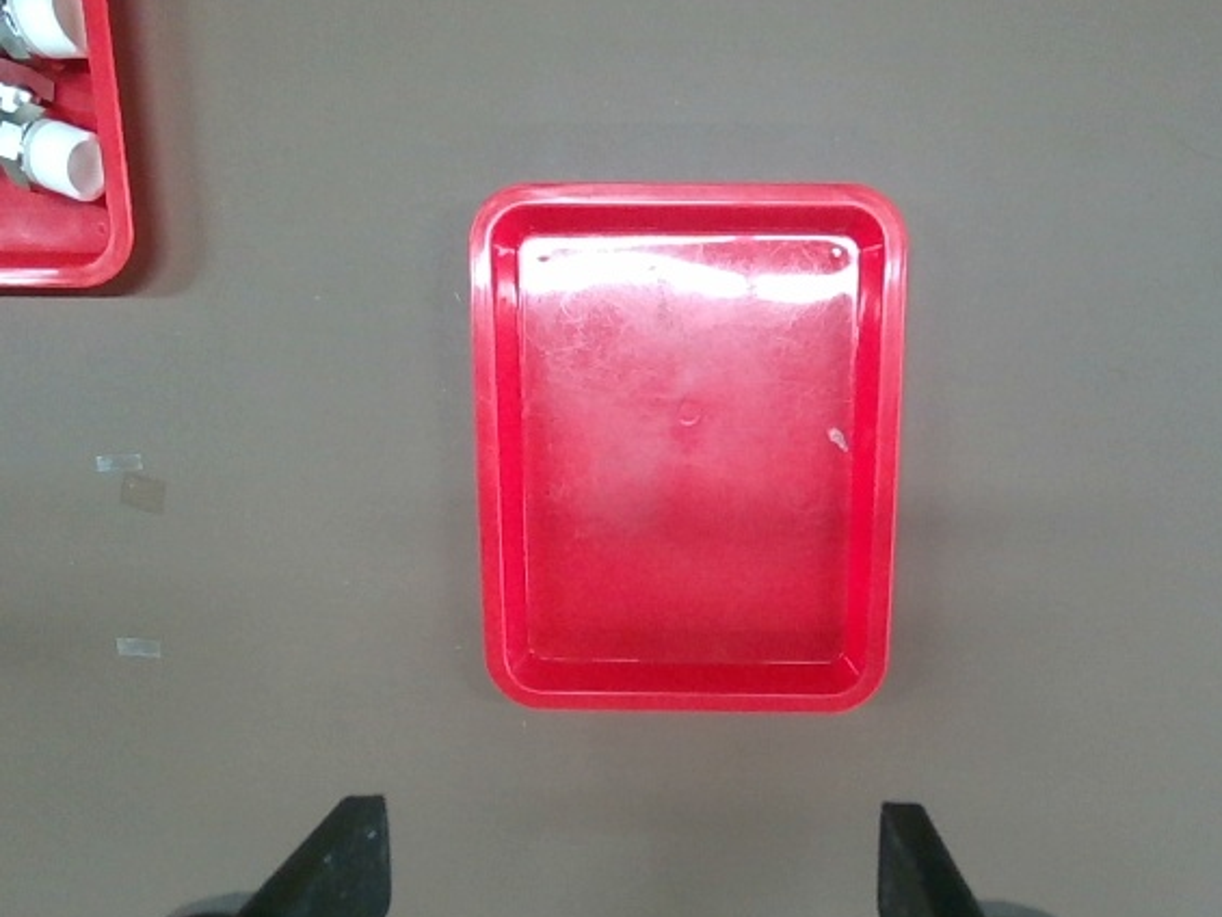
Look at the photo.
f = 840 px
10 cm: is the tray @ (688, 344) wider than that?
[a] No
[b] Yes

[b] Yes

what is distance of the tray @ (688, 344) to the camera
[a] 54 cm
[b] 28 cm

[a] 54 cm

